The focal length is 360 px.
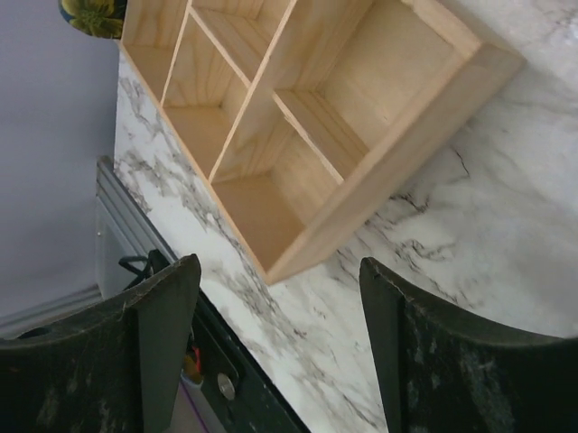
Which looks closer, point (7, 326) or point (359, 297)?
point (359, 297)

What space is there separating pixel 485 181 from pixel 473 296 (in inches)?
2.31

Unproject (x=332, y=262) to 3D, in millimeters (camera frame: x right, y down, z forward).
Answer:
(28, 29, 242)

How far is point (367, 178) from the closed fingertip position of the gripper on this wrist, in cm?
5.3

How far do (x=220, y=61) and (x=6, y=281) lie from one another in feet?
1.81

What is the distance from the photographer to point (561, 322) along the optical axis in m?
0.15

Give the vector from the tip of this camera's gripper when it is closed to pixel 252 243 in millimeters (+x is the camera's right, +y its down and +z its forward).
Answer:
(-18, -5, 68)

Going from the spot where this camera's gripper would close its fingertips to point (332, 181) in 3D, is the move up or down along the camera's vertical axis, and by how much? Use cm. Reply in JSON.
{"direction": "up", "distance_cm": 4.3}

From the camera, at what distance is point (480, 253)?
0.565ft

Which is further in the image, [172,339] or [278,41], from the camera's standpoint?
[278,41]

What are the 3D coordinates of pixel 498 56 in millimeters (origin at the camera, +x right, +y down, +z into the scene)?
(71, -56, 120)

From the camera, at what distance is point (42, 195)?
1.675 ft

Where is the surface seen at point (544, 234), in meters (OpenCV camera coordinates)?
(0.109, 0.007, 0.152)

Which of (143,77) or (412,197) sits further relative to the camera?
(143,77)

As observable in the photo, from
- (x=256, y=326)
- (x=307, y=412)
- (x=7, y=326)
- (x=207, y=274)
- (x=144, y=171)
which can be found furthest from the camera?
(x=7, y=326)

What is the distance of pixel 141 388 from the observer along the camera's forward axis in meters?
0.09

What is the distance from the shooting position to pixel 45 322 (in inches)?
24.15

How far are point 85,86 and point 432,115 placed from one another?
0.47m

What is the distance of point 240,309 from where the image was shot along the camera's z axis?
1.110 feet

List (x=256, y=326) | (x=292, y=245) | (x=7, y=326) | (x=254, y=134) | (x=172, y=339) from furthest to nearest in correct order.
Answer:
(x=7, y=326) → (x=256, y=326) → (x=254, y=134) → (x=292, y=245) → (x=172, y=339)

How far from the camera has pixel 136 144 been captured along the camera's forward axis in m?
0.43

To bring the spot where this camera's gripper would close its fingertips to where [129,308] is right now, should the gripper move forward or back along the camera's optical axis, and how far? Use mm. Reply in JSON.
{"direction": "back", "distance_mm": 58}

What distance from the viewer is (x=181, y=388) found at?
18.93 inches

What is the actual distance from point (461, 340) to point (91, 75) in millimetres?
524

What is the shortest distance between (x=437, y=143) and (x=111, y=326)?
15.2cm

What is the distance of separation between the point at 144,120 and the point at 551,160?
38.5 centimetres

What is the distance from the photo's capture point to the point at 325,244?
0.670 ft
